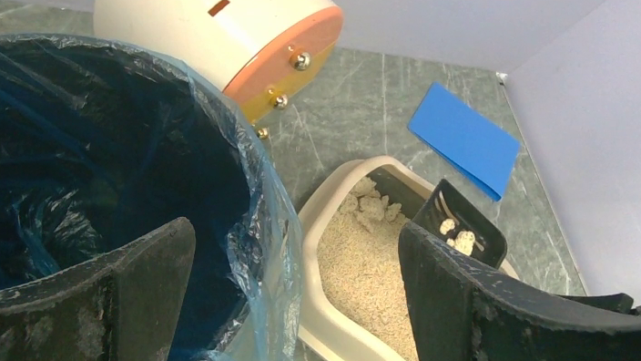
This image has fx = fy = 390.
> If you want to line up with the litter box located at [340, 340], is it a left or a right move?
Right
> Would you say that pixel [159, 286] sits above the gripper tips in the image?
No
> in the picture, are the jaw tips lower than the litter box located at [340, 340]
No
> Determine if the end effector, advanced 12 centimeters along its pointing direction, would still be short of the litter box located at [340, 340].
No
